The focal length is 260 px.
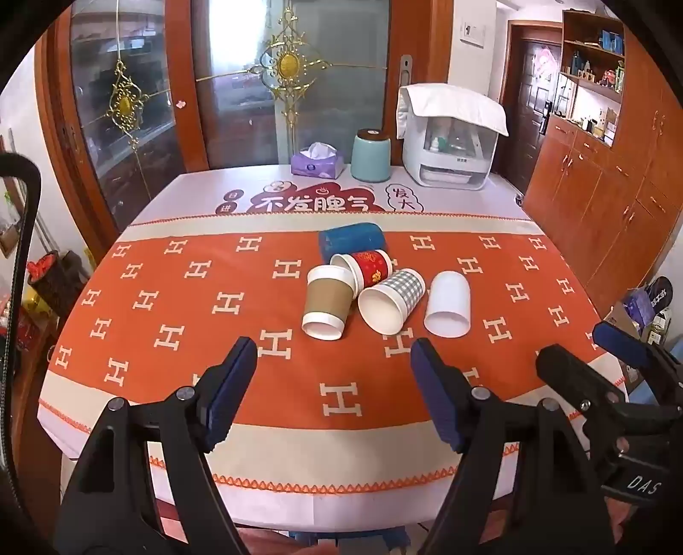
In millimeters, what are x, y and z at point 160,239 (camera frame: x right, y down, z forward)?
(-412, -70, 516)

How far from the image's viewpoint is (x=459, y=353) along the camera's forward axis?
339 millimetres

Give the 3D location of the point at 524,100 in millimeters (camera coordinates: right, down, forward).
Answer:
(2446, -2175, 2181)

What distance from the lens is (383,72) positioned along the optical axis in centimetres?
63.9

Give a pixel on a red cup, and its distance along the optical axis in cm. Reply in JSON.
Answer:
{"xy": [367, 267], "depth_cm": 38.3}

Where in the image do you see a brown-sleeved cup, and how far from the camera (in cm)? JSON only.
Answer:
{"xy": [327, 303], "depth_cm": 33.4}

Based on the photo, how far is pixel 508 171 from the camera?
9.141ft

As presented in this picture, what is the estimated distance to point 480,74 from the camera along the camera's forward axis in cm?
58.8

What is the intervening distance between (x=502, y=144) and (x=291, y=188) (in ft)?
11.726

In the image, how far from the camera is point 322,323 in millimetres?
331

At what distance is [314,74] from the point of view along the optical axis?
2.098 ft

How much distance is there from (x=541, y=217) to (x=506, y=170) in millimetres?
1430

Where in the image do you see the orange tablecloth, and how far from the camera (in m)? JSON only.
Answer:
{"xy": [171, 308], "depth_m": 0.383}

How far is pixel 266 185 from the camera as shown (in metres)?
0.695

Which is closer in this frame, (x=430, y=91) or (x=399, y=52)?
(x=430, y=91)

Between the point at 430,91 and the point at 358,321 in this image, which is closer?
the point at 358,321

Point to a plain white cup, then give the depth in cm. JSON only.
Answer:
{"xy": [448, 303], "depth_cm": 33.5}

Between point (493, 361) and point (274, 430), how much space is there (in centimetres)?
31.9

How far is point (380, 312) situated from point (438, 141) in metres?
0.531

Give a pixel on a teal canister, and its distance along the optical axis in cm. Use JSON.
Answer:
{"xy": [370, 156], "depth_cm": 65.9}

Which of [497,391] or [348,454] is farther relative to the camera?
[497,391]

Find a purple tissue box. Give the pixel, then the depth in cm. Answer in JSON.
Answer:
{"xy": [318, 165], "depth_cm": 69.9}

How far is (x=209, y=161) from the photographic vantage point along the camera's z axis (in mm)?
804
